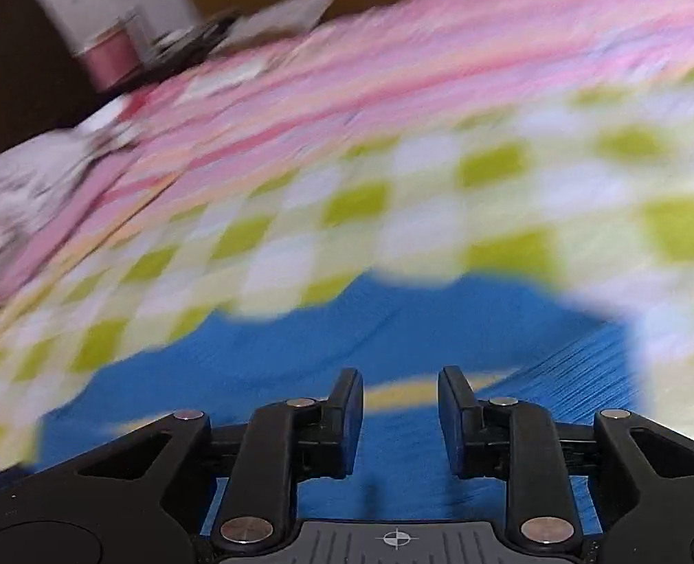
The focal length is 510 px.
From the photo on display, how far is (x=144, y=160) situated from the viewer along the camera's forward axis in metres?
0.84

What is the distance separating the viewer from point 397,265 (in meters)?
0.33

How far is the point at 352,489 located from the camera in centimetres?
21.4

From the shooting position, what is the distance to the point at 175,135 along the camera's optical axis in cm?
87.0

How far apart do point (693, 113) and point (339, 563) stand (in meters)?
0.42

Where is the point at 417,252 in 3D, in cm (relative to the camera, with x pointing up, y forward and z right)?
(1.9, 32.8, 4.5)

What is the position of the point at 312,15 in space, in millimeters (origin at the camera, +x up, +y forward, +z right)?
(725, 1270, -109)

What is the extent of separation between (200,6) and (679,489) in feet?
8.11

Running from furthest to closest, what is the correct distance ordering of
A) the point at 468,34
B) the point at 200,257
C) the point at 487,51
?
1. the point at 468,34
2. the point at 487,51
3. the point at 200,257

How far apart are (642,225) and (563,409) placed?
5.36 inches

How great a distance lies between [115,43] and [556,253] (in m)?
1.54

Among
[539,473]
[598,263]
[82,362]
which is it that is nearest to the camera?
[539,473]

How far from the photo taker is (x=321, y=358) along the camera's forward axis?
0.919 ft

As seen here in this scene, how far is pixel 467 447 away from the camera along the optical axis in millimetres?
89

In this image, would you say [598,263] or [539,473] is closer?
[539,473]

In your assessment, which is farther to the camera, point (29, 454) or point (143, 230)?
point (143, 230)

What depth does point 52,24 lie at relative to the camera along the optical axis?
3.849 ft

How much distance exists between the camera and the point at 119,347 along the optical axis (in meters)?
0.39

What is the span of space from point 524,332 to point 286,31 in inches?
47.79

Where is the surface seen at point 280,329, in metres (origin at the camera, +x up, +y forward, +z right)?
(-0.029, 0.314, -0.041)

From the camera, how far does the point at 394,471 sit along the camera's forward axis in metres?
0.21

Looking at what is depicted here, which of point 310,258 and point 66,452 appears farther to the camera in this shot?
point 310,258

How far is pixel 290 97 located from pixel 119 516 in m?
0.77
